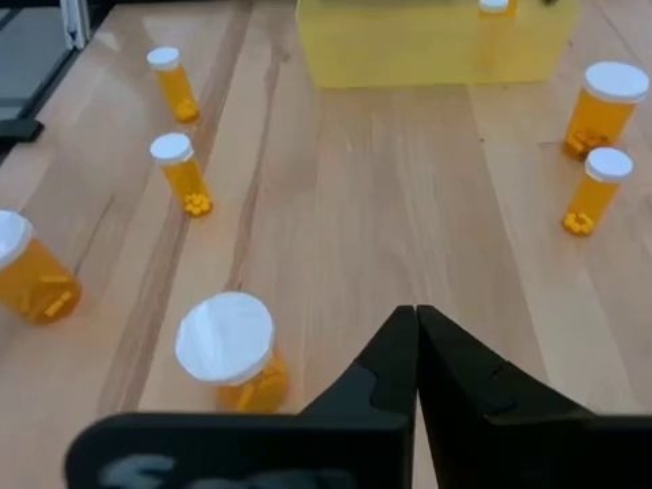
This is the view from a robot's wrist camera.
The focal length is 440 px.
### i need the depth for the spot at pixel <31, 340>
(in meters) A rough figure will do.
Maybe 0.30 m.

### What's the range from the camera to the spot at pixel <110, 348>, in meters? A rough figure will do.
Approximately 0.29 m.

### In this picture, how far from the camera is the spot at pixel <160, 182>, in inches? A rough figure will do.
About 15 in.

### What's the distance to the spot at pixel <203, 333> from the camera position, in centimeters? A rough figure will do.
21 cm from the camera.

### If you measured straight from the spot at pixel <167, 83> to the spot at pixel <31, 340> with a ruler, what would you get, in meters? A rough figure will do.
About 0.23 m apart.

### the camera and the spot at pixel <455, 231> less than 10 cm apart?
no

